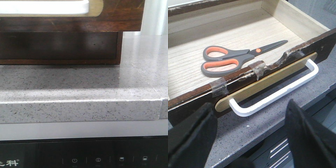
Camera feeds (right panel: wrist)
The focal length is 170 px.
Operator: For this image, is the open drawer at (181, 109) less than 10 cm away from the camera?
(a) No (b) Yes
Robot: (a) No
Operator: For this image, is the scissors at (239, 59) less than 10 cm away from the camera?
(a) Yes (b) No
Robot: (b) No
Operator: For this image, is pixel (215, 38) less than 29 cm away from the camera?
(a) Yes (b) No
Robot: (b) No
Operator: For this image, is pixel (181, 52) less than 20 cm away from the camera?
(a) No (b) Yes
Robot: (a) No
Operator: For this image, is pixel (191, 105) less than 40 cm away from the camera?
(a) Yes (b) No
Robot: (a) Yes
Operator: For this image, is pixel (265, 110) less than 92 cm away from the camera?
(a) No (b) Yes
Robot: (b) Yes
